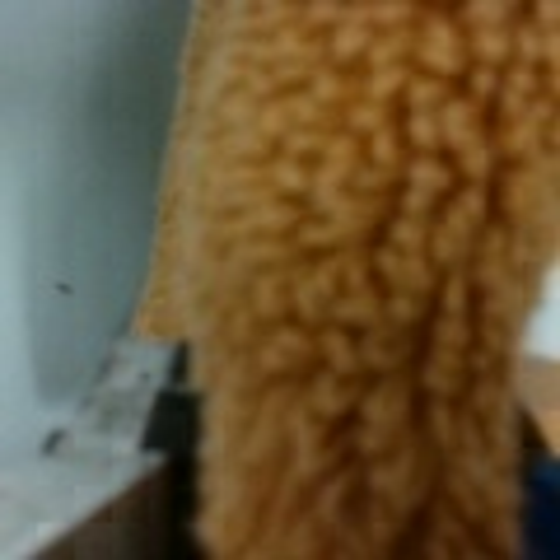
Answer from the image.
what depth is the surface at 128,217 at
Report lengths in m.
Roughly 0.158m.

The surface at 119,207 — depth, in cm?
Somewhere near 15.7cm.

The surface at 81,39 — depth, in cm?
The depth is 14.4cm.

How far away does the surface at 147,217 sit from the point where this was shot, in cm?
Roughly 15.9cm from the viewpoint.

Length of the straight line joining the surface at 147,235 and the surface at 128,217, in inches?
Straight line: 0.2in.

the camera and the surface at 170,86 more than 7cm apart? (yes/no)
yes

